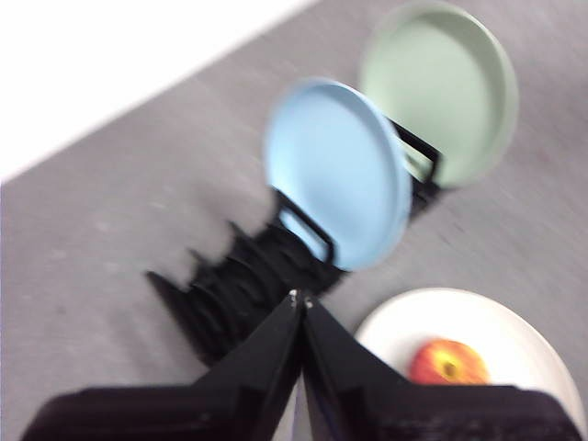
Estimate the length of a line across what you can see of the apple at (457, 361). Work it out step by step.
True span ≈ 6.0 cm
Edge pixels: (412, 360), (484, 362)
Span in pixels = √((484 − 412)² + (362 − 360)²) = 72 px
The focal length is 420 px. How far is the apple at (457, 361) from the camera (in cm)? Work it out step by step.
Distance from the camera = focal length × true span ÷ span in pixels = 420 × 6.0 ÷ 72 = 35.0 cm
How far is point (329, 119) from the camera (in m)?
0.453
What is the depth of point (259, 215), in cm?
56.6
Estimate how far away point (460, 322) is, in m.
0.433
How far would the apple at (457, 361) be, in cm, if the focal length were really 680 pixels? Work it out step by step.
Distance from the camera = focal length × true span ÷ span in pixels = 680 × 6.0 ÷ 72 = 56.7 cm
